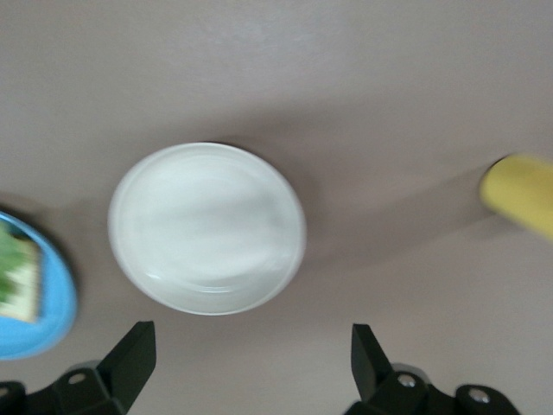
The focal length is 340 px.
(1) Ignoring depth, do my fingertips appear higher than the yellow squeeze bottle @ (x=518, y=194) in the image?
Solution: no
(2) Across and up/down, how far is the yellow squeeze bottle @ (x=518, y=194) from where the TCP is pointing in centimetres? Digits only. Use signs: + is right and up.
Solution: (24.0, 5.5)
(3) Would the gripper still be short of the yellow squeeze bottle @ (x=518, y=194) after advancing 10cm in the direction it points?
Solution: yes
